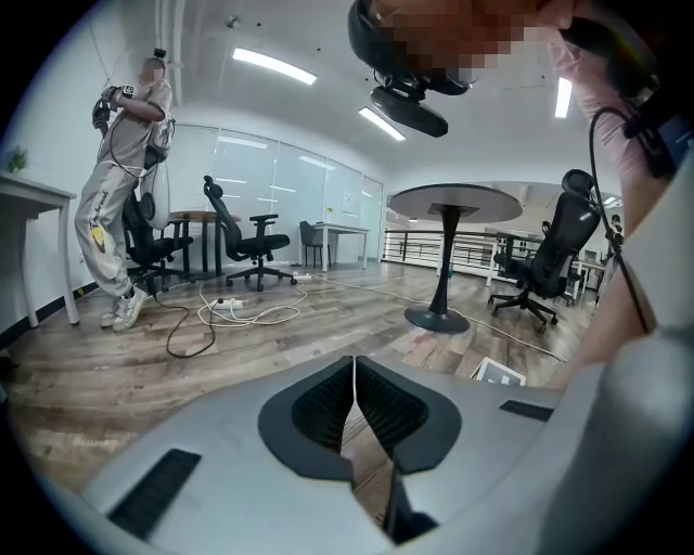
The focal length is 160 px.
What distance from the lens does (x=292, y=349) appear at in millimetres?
590

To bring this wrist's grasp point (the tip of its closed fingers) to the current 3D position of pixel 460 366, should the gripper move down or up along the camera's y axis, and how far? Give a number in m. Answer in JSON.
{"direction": "down", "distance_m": 0.298}

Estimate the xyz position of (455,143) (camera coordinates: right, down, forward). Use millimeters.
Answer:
(2514, -3195, 2864)

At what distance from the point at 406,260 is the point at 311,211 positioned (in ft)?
9.790

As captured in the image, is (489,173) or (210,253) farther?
(489,173)

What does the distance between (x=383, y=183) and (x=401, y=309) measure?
448.3 cm

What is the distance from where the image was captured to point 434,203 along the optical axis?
76.9 cm

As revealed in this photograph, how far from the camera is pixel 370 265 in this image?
3.785 m

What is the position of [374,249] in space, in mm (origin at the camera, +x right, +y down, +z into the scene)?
(700, -793, 4754)

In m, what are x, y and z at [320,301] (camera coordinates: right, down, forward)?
(-0.223, 0.185, 1.176)

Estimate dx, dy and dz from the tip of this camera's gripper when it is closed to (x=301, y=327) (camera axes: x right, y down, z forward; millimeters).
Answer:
(-249, 200, 659)

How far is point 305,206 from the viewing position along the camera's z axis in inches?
119.85

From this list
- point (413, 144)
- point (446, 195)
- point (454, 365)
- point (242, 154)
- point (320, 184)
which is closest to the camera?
point (454, 365)

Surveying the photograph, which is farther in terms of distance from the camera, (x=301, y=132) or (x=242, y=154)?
(x=301, y=132)

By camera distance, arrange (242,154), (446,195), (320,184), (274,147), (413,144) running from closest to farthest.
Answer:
(446,195) < (242,154) < (274,147) < (320,184) < (413,144)

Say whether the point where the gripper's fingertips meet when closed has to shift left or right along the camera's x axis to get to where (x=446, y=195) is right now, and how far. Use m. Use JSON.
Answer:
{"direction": "right", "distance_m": 0.421}

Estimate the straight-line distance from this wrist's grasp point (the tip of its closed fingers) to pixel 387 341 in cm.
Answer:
65.8

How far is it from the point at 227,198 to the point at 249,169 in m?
0.634

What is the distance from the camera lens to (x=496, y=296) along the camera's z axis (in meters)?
1.235

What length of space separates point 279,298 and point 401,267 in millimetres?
3303

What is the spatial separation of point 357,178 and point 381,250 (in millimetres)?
2134

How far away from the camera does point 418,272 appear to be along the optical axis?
10.382 feet

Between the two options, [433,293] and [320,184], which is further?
[320,184]

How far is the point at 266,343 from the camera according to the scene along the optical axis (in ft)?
1.995

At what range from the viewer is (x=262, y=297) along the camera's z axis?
114.0cm

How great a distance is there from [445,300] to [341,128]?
432.4 cm

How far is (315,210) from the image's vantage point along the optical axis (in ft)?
10.500
